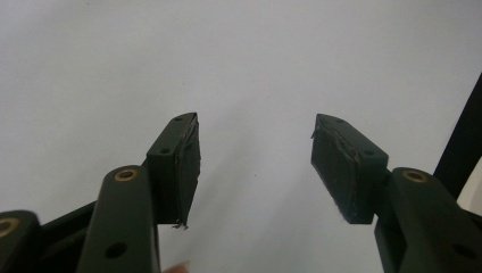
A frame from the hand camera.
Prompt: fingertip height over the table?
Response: I'd estimate 0.057 m.

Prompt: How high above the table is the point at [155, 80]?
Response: It's 0.000 m up.

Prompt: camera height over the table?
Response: The camera is at 0.156 m.

